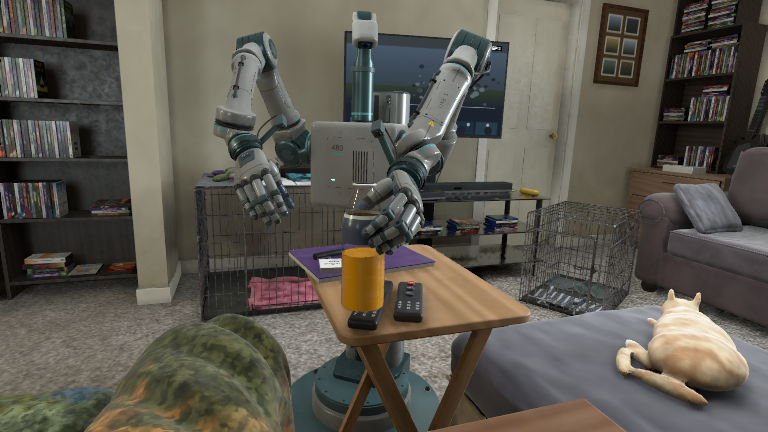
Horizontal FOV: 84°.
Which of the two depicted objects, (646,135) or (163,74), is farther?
(646,135)

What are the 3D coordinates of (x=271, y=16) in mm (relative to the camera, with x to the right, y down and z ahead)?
(-695, -1233, 2648)

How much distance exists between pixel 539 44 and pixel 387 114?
262.1 cm

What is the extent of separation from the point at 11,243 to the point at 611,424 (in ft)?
9.495

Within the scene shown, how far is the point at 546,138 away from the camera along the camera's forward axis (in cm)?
359.5

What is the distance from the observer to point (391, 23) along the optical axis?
289.4 cm

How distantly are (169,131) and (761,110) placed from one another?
413.6 cm

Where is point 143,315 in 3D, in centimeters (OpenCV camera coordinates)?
(-121.6, 50.3, 216.6)

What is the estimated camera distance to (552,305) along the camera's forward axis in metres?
2.435

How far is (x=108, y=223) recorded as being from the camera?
8.425ft

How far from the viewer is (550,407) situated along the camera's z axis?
0.664 metres

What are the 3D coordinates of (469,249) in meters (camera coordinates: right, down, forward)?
(0.625, 0.245, 3.134)

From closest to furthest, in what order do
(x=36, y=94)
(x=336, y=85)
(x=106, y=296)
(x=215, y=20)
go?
1. (x=36, y=94)
2. (x=106, y=296)
3. (x=215, y=20)
4. (x=336, y=85)

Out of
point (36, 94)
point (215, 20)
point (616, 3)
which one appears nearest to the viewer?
point (36, 94)

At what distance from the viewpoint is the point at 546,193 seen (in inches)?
145.98

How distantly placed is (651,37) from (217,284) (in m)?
3.927

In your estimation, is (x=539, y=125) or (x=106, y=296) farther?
(x=539, y=125)

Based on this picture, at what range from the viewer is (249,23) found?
2.616 meters

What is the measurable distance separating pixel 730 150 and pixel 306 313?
11.342ft

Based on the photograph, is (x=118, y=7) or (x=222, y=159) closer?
(x=118, y=7)

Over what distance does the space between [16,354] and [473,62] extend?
2.118 meters

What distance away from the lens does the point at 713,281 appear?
2.345 metres

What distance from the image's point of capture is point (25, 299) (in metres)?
2.308
